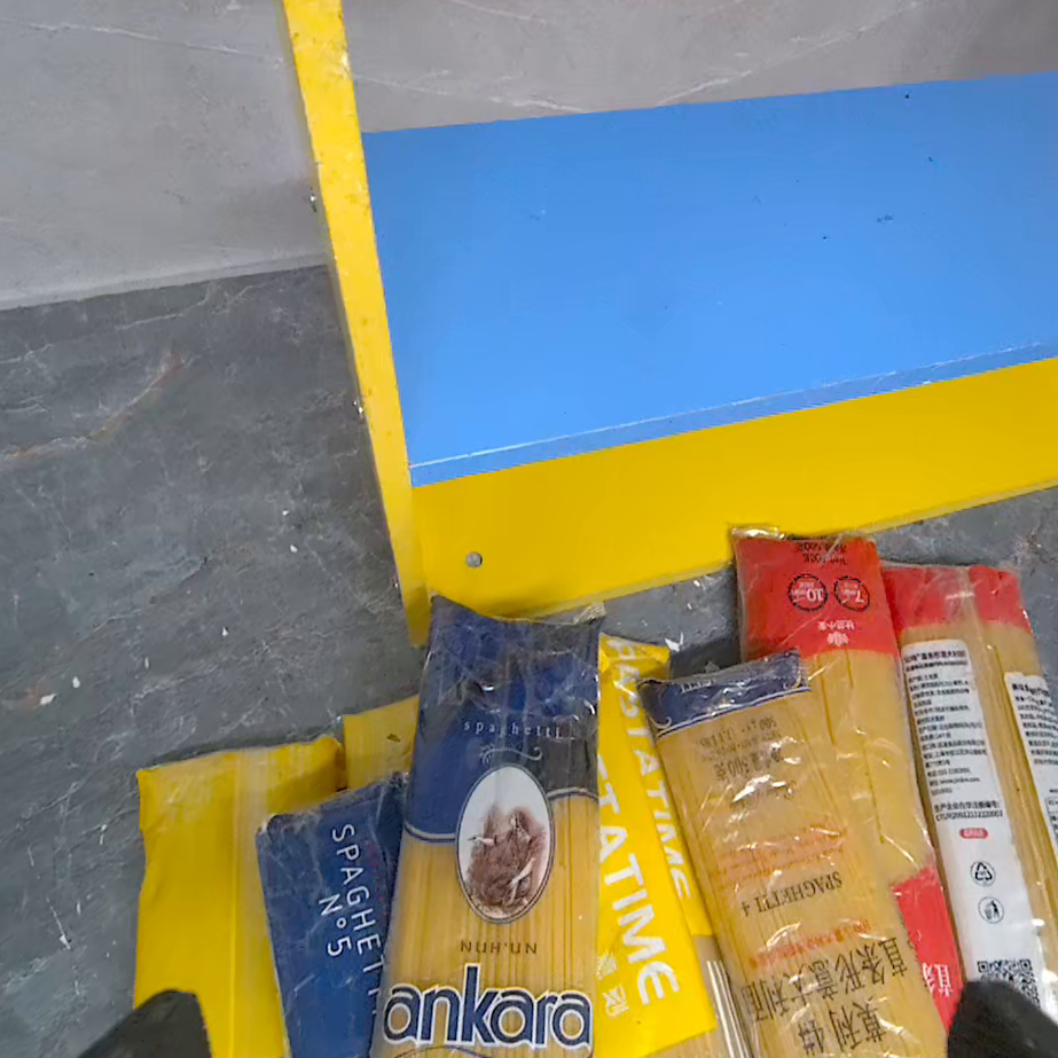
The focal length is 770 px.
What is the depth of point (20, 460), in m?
0.449
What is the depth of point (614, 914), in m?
0.316
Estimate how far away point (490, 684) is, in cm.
33.0
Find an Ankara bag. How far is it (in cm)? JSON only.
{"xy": [495, 852], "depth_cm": 29.9}
